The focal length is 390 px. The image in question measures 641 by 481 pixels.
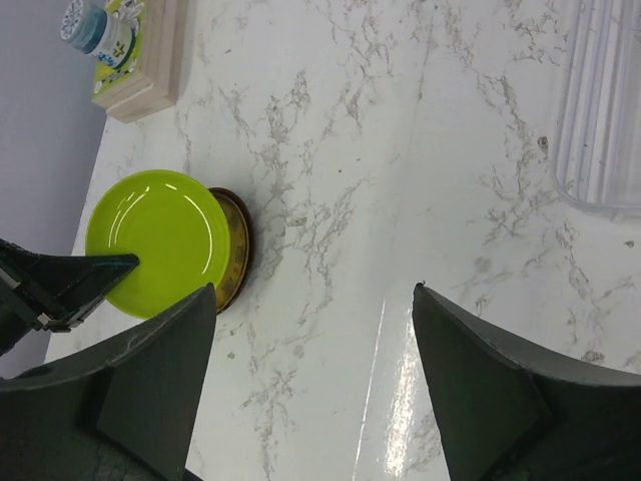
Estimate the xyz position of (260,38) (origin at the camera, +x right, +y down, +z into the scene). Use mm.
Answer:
(-76, -268, 514)

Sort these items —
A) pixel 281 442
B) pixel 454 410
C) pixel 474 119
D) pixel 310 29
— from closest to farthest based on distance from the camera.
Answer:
1. pixel 454 410
2. pixel 474 119
3. pixel 281 442
4. pixel 310 29

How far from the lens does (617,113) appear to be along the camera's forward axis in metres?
0.285

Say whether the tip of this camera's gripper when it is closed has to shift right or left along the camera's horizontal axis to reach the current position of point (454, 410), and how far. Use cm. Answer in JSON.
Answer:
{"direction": "right", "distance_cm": 3.8}

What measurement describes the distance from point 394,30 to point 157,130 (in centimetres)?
38.7

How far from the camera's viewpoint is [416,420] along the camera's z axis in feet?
1.054

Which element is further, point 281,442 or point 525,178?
point 281,442

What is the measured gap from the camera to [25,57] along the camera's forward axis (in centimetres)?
63.3

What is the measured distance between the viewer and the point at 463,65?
14.03 inches

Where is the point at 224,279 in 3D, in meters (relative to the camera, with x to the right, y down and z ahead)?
(-0.100, 0.040, 0.419)

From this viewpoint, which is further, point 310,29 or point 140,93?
point 140,93

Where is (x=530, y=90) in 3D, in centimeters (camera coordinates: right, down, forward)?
(17.5, -12.5, 32.1)

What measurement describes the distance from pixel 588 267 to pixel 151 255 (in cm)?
39.3

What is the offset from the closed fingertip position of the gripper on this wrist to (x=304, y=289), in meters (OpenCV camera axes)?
(-0.012, 0.028, 0.255)

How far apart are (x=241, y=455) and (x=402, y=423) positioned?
0.185 meters

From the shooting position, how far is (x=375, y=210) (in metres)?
0.377

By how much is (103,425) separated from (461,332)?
0.081 meters

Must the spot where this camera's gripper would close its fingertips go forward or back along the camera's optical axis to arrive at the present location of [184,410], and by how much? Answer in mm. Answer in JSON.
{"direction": "back", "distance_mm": 36}

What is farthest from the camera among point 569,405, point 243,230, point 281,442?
point 243,230

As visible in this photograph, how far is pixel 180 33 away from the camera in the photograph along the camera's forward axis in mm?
607

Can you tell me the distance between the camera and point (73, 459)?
0.213ft

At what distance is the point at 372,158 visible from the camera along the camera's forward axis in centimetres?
39.0

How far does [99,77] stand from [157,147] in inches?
5.47

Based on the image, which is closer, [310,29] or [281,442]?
[281,442]

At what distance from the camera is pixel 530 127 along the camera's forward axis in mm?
316

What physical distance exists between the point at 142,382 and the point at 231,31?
0.575 metres

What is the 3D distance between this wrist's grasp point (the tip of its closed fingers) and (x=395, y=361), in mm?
219
